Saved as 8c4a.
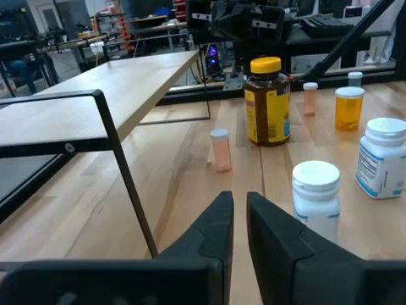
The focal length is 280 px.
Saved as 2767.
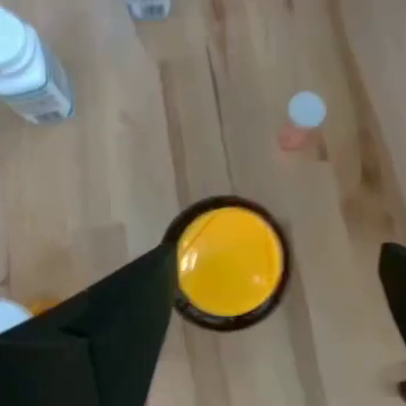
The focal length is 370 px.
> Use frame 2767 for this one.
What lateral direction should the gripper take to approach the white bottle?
Left
